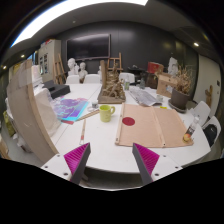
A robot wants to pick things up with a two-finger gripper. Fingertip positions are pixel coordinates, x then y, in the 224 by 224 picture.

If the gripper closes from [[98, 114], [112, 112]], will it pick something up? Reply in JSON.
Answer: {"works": true}

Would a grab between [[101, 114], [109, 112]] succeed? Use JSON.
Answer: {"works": false, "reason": "too_narrow"}

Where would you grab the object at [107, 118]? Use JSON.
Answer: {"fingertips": [[98, 114], [112, 113]]}

